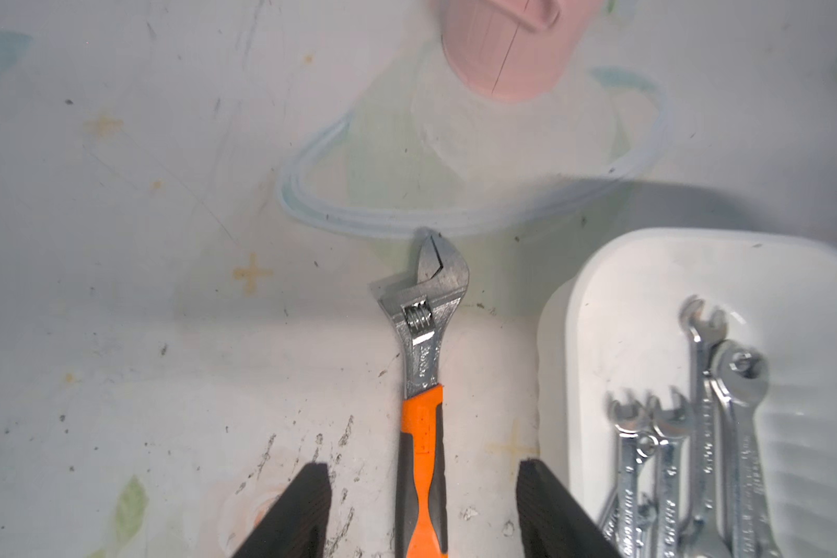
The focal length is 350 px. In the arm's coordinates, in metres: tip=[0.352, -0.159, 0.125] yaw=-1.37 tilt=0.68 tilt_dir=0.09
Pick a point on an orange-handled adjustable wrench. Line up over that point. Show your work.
Orange-handled adjustable wrench: pixel (419, 446)
Where the gripper would land: (407, 399)
Offset right in the picture ≈ 0.007 m
Offset up in the picture ≈ -0.022 m
Picture right, in the arm's axes = (cos(yaw), sin(yaw)) = (cos(-1.37), sin(-1.37)) = (0.199, -0.980)
Picture up, in the arm's axes = (-sin(yaw), cos(yaw)) = (0.980, 0.199)
Move = offset right × picture right + offset up × picture up = 0.007 × (0.199, -0.980) + (-0.022) × (0.980, 0.199) = (-0.020, -0.011) m
Target = tip + move = (0.352, -0.159) + (-0.020, -0.011) = (0.332, -0.170) m
Distance to move = √((-0.020)² + (-0.011)²) = 0.023 m
Lined up to begin with (within 0.02 m)? 0.023 ≥ 0.02, so no
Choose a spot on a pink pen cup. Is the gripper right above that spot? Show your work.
Pink pen cup: pixel (512, 12)
Where the gripper would land: (407, 399)
Offset right in the picture ≈ 0.049 m
Offset up in the picture ≈ 0.183 m
Picture right, in the arm's axes = (cos(yaw), sin(yaw)) = (cos(-1.37), sin(-1.37)) = (0.199, -0.980)
Picture up, in the arm's axes = (-sin(yaw), cos(yaw)) = (0.980, 0.199)
Move = offset right × picture right + offset up × picture up = 0.049 × (0.199, -0.980) + 0.183 × (0.980, 0.199) = (0.189, -0.012) m
Target = tip + move = (0.352, -0.159) + (0.189, -0.012) = (0.541, -0.171) m
Distance to move = √(0.189² + (-0.012)²) = 0.189 m
Lined up (within 0.02 m)? 0.189 ≥ 0.02, so no
